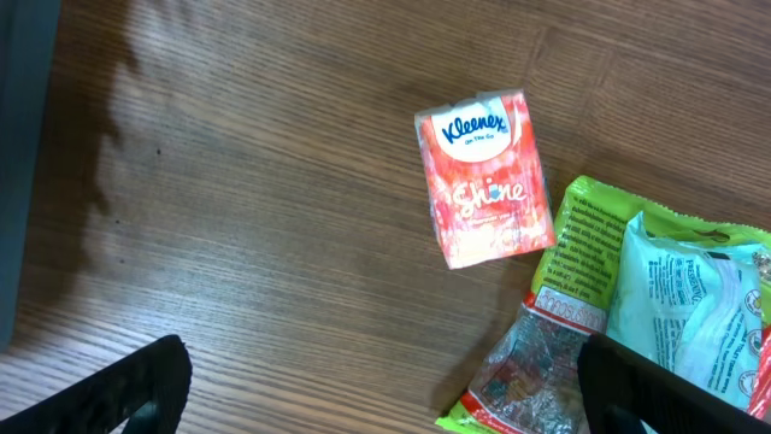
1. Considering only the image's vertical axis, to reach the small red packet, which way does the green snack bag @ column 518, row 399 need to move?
up
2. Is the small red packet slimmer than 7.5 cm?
yes
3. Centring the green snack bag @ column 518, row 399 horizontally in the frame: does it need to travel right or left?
left
